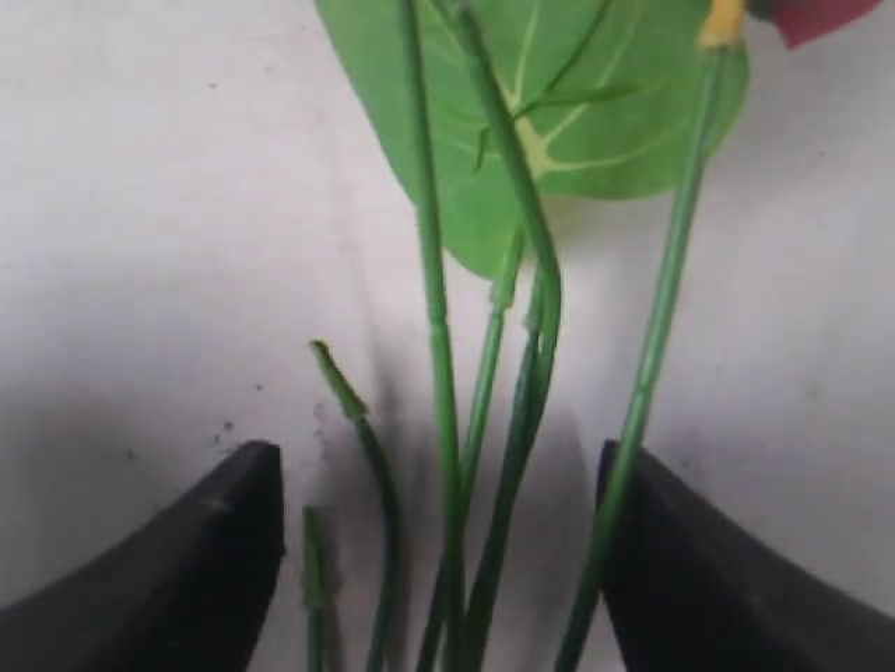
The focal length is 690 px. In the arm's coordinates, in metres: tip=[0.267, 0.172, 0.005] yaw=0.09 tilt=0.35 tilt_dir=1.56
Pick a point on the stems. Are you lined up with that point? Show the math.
Stems: pixel (445, 420)
Spot straight below the gripper: (437, 464)
Offset right in the picture: about 0.002 m
Offset up in the picture: about 0.009 m
Picture right, in the arm's axes = (cos(yaw), sin(yaw)) = (cos(0.09), sin(0.09)) = (0.996, 0.090)
Picture up, in the arm's axes = (-sin(yaw), cos(yaw)) = (-0.090, 0.996)
Move = offset right * picture right + offset up * picture up = 0.002 * (0.996, 0.090) + 0.009 * (-0.090, 0.996) = (0.001, 0.009) m
New position = tip + move = (0.267, 0.172) + (0.001, 0.009) = (0.268, 0.181) m
Distance to move = sqrt(0.001^2 + 0.009^2) = 0.009 m
Lined up (within 0.02 m)? 0.009 < 0.02, so yes
